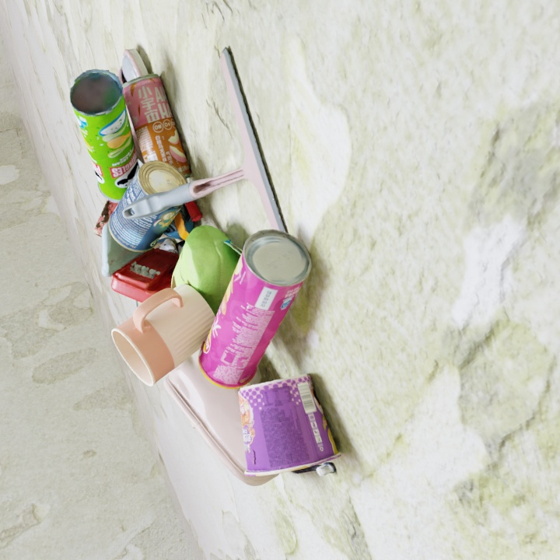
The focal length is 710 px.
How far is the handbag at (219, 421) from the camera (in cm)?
100.8
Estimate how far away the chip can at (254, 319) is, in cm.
77.0
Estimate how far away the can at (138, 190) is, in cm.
95.9
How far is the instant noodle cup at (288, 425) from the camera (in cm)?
81.0
